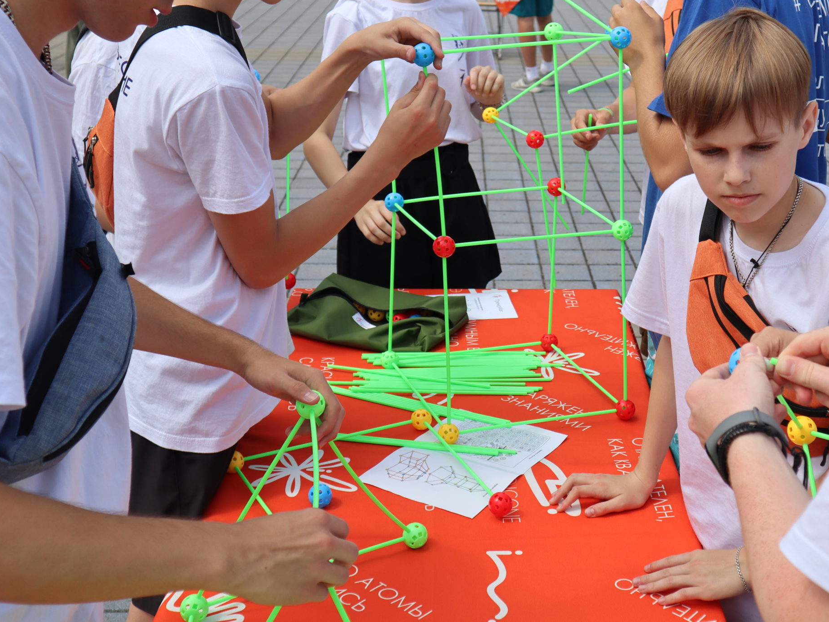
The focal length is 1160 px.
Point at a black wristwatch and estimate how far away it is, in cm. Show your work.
Position in the image: (739, 430)
Edge pixels: (707, 453), (775, 420)
Span in pixels = sqrt((775 - 707)^2 + (453 - 420)^2) = 76 px
True span ≈ 5.6 cm
Distance from the camera = focal length * true span / span in pixels = 1160 * 5.6 / 76 = 85.5 cm
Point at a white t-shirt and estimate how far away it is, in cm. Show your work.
Position in the image: (176, 231)
Edge pixels: (186, 27), (203, 450)
Span in pixels = sqrt((203 - 186)^2 + (450 - 27)^2) = 423 px
True span ≈ 44.9 cm
Distance from the camera = focal length * true span / span in pixels = 1160 * 44.9 / 423 = 123.1 cm
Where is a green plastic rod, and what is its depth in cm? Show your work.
Position in the image: (434, 445)
Edge pixels: (339, 438), (517, 452)
Span in pixels = sqrt((517 - 339)^2 + (452 - 438)^2) = 179 px
True span ≈ 21.5 cm
Distance from the camera = focal length * true span / span in pixels = 1160 * 21.5 / 179 = 139.3 cm
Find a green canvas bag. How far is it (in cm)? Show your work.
Position in the image: (374, 316)
Edge pixels: (290, 311), (463, 323)
Span in pixels = sqrt((463 - 290)^2 + (323 - 311)^2) = 173 px
True span ≈ 25.9 cm
Distance from the camera = focal length * true span / span in pixels = 1160 * 25.9 / 173 = 173.7 cm
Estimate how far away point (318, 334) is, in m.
1.699
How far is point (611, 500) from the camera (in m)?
1.284
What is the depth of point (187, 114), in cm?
118.1
